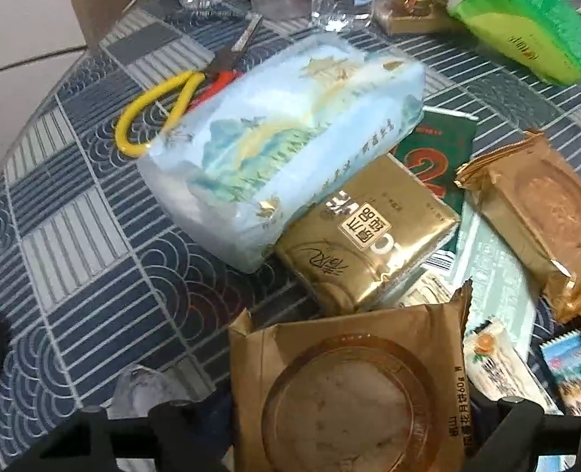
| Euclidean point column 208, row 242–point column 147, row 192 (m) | 0.083 |
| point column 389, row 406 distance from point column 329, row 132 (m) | 0.130 |
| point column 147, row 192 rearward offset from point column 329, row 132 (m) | 0.064 |
